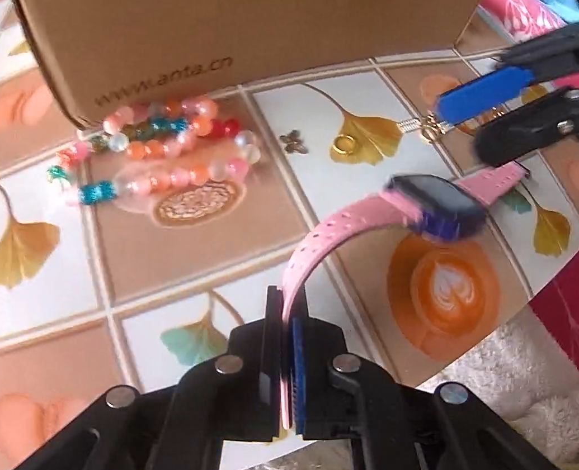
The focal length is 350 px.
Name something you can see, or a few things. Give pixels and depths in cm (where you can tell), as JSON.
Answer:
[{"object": "cardboard box", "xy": [257, 6], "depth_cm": 14.2}, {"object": "watch", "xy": [439, 205]}]

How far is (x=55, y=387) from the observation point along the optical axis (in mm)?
113

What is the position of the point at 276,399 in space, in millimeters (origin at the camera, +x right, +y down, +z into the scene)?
(-3, 39, 75)

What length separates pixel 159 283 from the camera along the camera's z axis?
0.140 meters

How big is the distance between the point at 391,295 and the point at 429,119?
123 millimetres

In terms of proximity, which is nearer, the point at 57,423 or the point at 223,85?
the point at 57,423

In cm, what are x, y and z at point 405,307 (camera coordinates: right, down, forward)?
(5.3, 3.4, 15.0)

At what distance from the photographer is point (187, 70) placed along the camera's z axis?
0.161 m

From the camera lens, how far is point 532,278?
0.541 ft

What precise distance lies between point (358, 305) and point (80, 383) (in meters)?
0.126

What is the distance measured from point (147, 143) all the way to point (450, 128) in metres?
0.184

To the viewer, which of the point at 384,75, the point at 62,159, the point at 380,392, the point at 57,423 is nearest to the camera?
the point at 380,392

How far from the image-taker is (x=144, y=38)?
12.9 centimetres

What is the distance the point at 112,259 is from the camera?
141mm

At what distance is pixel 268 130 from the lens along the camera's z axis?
0.591 feet

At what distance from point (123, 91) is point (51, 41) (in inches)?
2.03

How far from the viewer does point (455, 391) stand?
68 mm

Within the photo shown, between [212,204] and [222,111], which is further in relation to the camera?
[222,111]
